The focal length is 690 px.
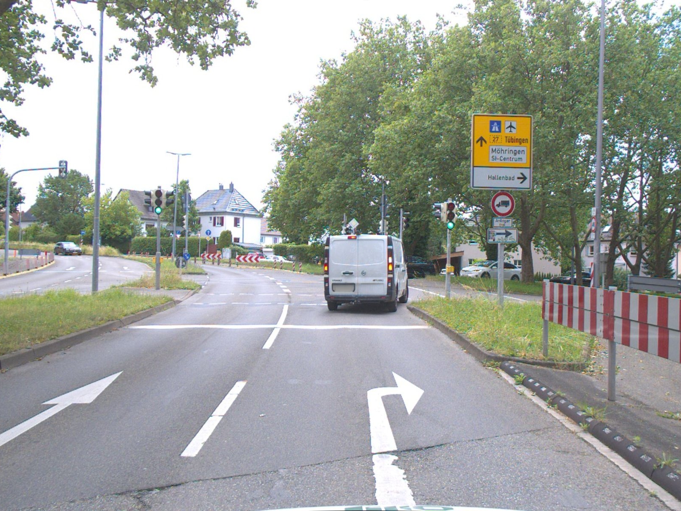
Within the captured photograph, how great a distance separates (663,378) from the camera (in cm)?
905

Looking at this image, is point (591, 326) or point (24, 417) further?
point (591, 326)

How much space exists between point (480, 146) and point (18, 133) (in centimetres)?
1010

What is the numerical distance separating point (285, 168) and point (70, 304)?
55930 mm

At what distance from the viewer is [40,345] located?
34.6 feet

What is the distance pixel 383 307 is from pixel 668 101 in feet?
99.8

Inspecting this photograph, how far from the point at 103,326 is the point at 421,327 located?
632cm

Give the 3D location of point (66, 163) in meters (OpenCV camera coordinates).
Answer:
(-15.54, -4.98, 39.52)

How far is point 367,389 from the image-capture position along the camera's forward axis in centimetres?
788

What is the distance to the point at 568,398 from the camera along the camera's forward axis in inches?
272

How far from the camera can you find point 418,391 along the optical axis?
782cm

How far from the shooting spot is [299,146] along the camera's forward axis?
214 ft

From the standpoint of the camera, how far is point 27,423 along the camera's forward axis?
6389 mm

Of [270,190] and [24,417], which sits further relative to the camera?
[270,190]

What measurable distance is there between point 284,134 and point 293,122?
4.07m

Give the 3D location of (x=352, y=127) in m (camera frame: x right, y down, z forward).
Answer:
(0.95, -9.49, 53.38)

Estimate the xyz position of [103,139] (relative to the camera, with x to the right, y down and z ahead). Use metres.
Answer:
(-6.79, -3.16, 19.90)

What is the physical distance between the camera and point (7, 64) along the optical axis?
13295mm

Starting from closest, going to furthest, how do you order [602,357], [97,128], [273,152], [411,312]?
[602,357]
[411,312]
[97,128]
[273,152]

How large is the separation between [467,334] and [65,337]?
22.3 ft

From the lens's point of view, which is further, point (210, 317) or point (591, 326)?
point (210, 317)

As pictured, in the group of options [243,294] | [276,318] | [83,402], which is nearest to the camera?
[83,402]

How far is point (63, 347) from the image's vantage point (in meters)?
11.1
